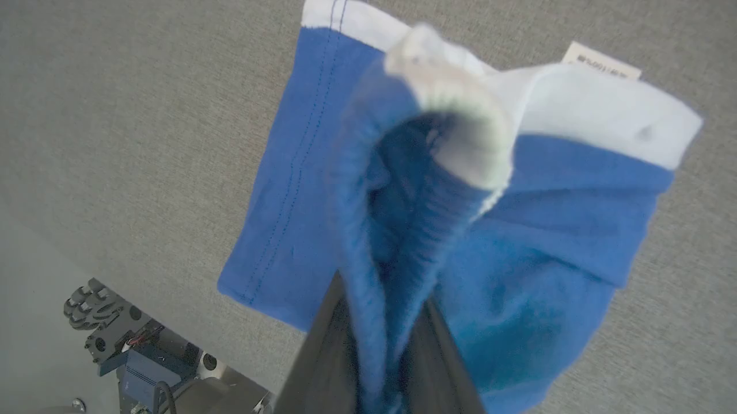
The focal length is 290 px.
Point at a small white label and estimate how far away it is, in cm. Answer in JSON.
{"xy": [582, 55], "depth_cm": 12.7}
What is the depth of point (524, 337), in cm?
11.5
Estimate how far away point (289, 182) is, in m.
0.152
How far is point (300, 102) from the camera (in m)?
0.145
